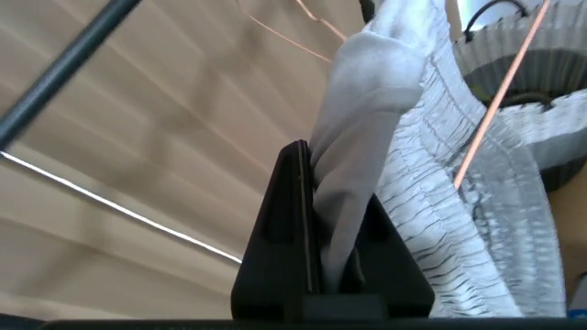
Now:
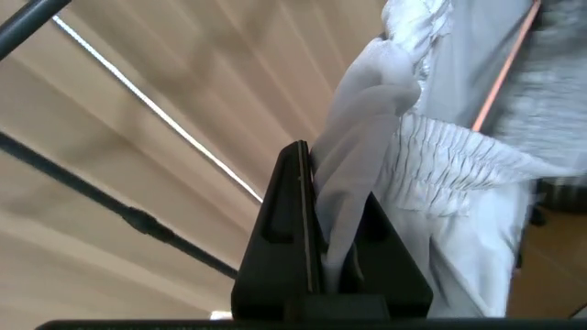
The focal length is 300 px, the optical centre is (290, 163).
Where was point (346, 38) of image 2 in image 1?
[292, 92]
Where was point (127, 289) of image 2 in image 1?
out of view
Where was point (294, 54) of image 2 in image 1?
[248, 119]
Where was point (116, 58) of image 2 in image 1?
[67, 170]
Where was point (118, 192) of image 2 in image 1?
[94, 306]
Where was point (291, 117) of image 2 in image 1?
[259, 177]
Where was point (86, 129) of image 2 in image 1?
[45, 251]
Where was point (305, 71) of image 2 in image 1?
[262, 131]
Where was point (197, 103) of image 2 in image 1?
[162, 189]
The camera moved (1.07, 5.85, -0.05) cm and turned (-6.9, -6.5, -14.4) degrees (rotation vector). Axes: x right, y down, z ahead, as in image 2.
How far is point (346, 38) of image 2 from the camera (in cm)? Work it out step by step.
Match in image 1: (292, 92)
Lens distortion: small
With the camera's turn undone = (292, 92) rotated by (6.9, 6.5, 14.4) degrees = (350, 59)
Parallax in y = 59 - 38 = 21 px
Pixels from centre = 59 - 163 = -104 px
Depth = (focal length * move down - pixels from centre * move ahead) / parallax = (300 * 5.85 - (-104) * (-0.05)) / 21 = (1755 - 5.2) / 21 = 1749.8 / 21 = 83.3 cm
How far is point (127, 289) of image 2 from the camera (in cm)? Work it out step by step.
Match in image 1: out of view, so can't triangulate
Depth by eye ≈ 96.2 cm
